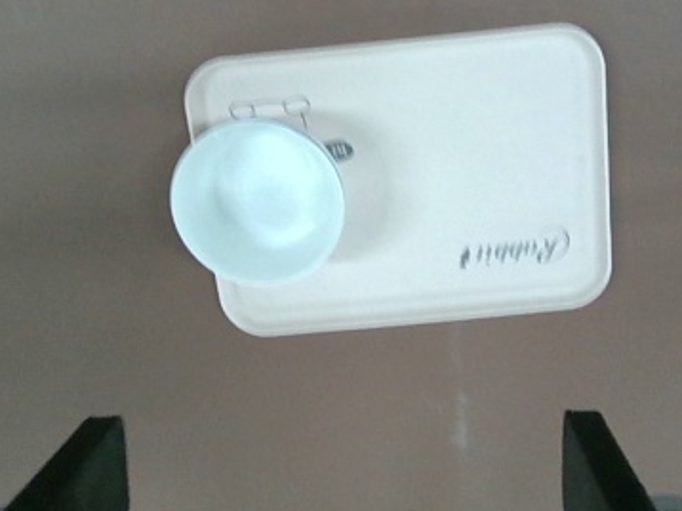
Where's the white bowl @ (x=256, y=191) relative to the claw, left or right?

Pretty sure it's left.

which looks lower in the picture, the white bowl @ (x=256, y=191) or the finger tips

In the picture, the finger tips appear lower than the white bowl @ (x=256, y=191).

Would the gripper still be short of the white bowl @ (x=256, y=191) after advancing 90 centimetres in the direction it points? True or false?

False.

